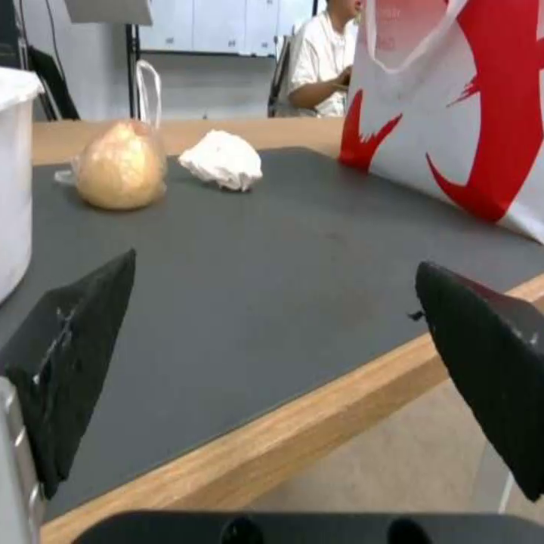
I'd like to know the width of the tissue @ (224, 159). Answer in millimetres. Close to 77 millimeters.
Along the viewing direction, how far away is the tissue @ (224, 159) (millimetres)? I'd say 419 millimeters.
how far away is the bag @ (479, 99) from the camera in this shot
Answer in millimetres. I'd estimate 372 millimeters.
